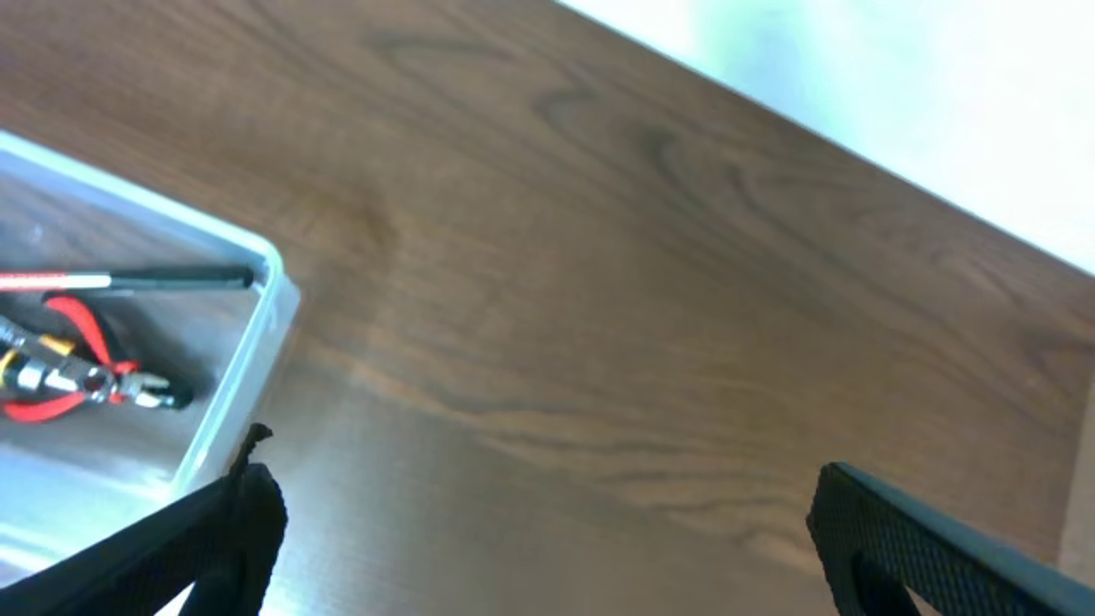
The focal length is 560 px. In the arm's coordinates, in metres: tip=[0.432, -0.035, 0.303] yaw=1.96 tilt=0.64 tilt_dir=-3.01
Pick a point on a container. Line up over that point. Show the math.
Container: pixel (100, 464)
Going straight down, the gripper lands at: (461, 434)
Gap right in the image ≈ -0.233 m
Gap up in the image ≈ -0.019 m
Image right, in the arm's axes = (cos(yaw), sin(yaw)) = (cos(1.96), sin(1.96)) = (-0.379, 0.925)
Image up, in the arm's axes = (-sin(yaw), cos(yaw)) = (-0.925, -0.379)
Move = gap right × image right + gap up × image up = -0.233 × (-0.379, 0.925) + (-0.019) × (-0.925, -0.379) = (0.106, -0.208) m
Goal = tip + move = (0.432, -0.035) + (0.106, -0.208) = (0.538, -0.243) m
Length of the move = √(0.106² + (-0.208)²) = 0.233 m
Lined up to begin with (within 0.02 m)? 0.233 ≥ 0.02, so no
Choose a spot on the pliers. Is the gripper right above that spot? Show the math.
Pliers: pixel (71, 382)
Going straight down, the gripper lands at: (461, 434)
Gap right in the image ≈ -0.236 m
Gap up in the image ≈ 0.032 m
Image right, in the arm's axes = (cos(yaw), sin(yaw)) = (cos(1.96), sin(1.96)) = (-0.379, 0.925)
Image up, in the arm's axes = (-sin(yaw), cos(yaw)) = (-0.925, -0.379)
Move = gap right × image right + gap up × image up = -0.236 × (-0.379, 0.925) + 0.032 × (-0.925, -0.379) = (0.060, -0.230) m
Goal = tip + move = (0.432, -0.035) + (0.060, -0.230) = (0.492, -0.265) m
Length of the move = √(0.060² + (-0.230)²) = 0.238 m
Lined up (within 0.02 m)? 0.238 ≥ 0.02, so no
